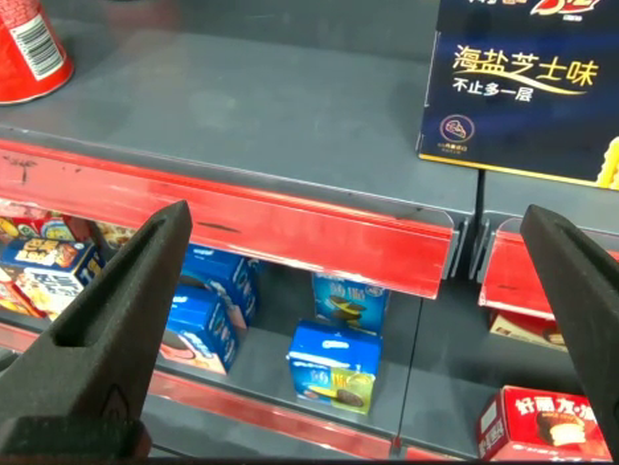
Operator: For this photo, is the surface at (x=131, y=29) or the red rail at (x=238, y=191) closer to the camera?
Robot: the red rail at (x=238, y=191)
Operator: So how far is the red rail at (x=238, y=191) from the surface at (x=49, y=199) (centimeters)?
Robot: 14.0 centimeters
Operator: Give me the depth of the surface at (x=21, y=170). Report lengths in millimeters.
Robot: 284 millimeters
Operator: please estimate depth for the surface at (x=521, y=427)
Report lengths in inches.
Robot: 16.7 inches
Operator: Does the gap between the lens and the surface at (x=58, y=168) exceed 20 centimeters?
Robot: yes
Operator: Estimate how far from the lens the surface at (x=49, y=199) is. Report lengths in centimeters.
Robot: 28.9 centimeters
